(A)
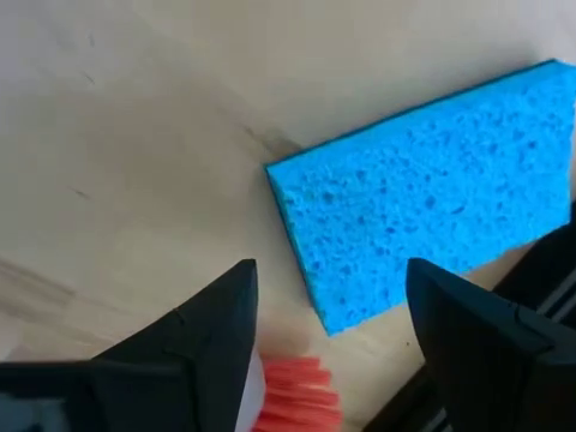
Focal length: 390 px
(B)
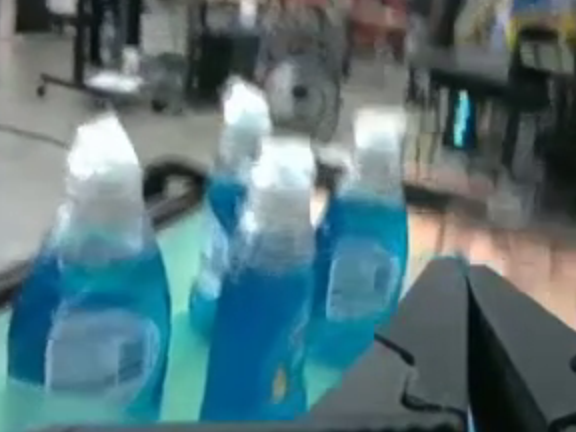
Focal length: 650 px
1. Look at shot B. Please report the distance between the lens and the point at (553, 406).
6.0 centimetres.
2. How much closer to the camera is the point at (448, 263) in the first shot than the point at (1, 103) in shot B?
307.5 centimetres.
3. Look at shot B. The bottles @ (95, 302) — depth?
31.2 centimetres.
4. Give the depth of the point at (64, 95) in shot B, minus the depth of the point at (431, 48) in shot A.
326.3 centimetres.
